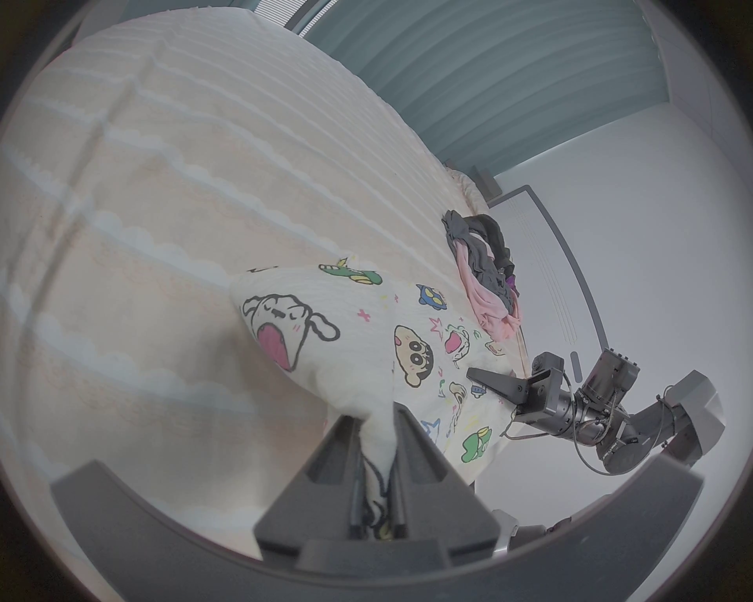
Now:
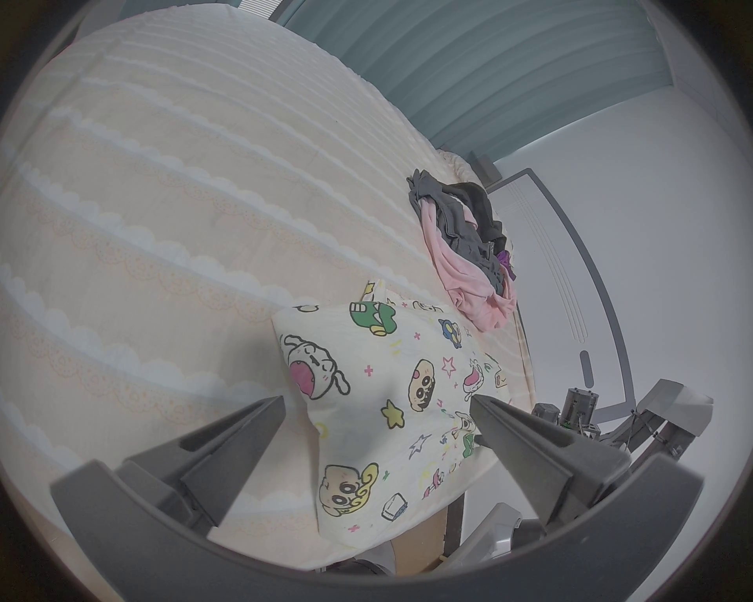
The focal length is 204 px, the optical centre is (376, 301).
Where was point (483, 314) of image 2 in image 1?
[499, 330]
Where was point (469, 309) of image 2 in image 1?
[490, 328]
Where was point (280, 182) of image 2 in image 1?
[393, 255]
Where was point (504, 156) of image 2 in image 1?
[504, 170]
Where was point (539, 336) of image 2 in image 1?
[536, 339]
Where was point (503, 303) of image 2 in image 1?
[513, 321]
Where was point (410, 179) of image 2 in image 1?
[444, 220]
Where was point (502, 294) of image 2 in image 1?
[513, 314]
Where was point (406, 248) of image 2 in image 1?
[454, 289]
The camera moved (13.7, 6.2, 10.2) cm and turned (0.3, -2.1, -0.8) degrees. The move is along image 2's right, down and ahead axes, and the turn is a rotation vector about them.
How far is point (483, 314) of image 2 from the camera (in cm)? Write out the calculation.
Same point in image 1: (499, 330)
Lens distortion: too large to triangulate
Depth ≈ 41.0 cm
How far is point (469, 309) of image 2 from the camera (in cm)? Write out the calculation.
Same point in image 1: (490, 328)
Lens distortion: too large to triangulate
Depth ≈ 38.5 cm
